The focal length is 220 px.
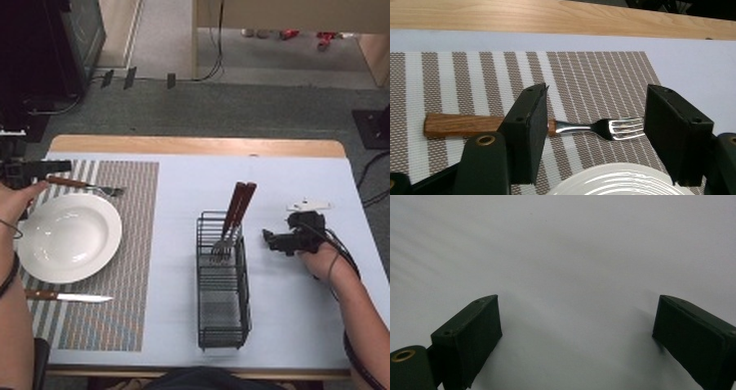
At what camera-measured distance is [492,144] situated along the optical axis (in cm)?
6.8

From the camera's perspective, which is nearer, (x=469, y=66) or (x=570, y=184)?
(x=570, y=184)

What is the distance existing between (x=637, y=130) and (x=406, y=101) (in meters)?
0.211

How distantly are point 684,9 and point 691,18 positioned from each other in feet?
4.280

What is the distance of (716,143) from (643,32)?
343 mm

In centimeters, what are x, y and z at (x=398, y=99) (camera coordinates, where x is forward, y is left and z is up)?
(17.5, 12.3, -0.1)

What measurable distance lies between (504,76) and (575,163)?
0.104 meters

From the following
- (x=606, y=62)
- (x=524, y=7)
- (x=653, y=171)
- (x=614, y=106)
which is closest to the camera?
(x=653, y=171)

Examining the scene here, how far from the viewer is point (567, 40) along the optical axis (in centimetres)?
26.4

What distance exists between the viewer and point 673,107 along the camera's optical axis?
0.078 m

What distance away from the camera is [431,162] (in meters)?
0.164

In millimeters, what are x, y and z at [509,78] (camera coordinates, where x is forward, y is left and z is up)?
(215, 51, 19)

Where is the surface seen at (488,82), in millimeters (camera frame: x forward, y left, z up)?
(205, 67, 14)

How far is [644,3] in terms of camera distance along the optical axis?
1.611 metres

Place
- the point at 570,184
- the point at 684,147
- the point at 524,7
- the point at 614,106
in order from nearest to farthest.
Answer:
the point at 684,147, the point at 570,184, the point at 614,106, the point at 524,7

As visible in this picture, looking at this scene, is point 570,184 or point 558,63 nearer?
point 570,184

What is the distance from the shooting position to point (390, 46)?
19.0 centimetres

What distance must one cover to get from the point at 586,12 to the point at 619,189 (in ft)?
0.856

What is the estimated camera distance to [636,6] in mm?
1607

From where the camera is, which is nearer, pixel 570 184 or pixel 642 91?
pixel 570 184

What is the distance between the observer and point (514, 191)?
17.4cm

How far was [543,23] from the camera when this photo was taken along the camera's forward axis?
0.293 meters
